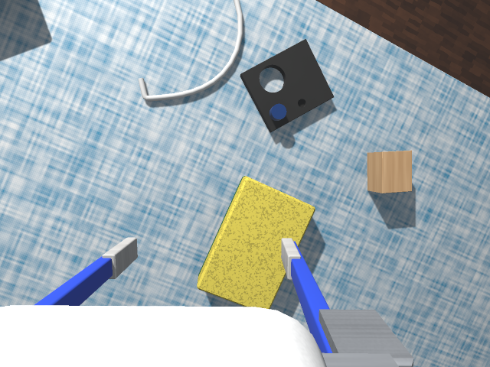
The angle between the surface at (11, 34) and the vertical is 90 deg.
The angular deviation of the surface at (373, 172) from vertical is 0 deg.
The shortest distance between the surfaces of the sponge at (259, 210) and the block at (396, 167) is 6.6 centimeters.
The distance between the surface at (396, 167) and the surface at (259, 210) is 13.5 centimeters.
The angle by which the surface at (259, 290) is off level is 0 deg.
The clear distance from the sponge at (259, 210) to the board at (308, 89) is 4.8 centimeters.
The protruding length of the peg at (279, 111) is 0.9 centimeters.
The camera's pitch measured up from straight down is 8 deg.
